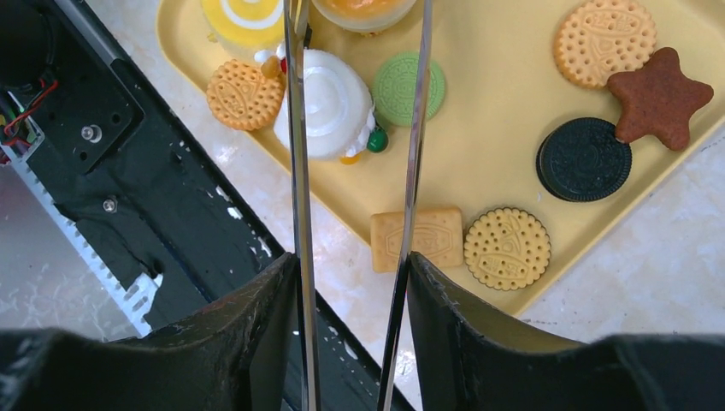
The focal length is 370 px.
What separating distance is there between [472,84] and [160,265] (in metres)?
0.250

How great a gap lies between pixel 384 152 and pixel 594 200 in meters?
0.123

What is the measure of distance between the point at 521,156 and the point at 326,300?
0.515ft

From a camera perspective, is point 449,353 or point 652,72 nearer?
point 449,353

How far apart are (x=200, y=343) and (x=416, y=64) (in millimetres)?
200

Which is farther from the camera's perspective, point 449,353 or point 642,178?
point 642,178

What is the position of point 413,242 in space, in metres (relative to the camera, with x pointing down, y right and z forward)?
(0.020, 0.030, 0.219)

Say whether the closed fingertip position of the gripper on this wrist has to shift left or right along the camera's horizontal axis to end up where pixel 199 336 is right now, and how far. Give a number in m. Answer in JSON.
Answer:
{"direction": "left", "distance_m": 0.026}

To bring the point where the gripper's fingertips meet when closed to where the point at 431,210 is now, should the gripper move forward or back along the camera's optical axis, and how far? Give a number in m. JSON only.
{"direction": "forward", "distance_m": 0.073}

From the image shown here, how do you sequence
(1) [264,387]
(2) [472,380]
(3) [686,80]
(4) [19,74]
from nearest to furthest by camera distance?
(2) [472,380], (1) [264,387], (3) [686,80], (4) [19,74]

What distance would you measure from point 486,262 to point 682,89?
13.2 cm

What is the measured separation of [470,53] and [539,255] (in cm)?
12.6

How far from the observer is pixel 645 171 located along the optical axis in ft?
0.668

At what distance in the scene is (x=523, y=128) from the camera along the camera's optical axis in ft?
0.710

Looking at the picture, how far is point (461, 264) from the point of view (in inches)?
8.79

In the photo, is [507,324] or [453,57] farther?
[453,57]

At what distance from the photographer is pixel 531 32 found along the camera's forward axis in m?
0.211

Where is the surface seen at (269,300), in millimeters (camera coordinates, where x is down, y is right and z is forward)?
(25, -25, 98)

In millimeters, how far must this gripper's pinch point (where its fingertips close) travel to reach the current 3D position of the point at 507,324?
77

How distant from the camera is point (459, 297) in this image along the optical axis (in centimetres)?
9.7

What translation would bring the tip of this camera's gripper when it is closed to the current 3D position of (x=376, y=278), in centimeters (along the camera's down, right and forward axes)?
(2.6, 1.3, 9.7)

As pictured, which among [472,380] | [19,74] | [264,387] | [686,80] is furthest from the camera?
[19,74]

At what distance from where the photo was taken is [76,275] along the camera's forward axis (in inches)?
11.33

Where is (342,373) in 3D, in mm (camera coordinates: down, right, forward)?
(114, -14, 255)

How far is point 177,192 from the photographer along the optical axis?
268mm

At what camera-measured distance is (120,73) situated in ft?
0.883

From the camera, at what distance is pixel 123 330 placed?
28.3 centimetres
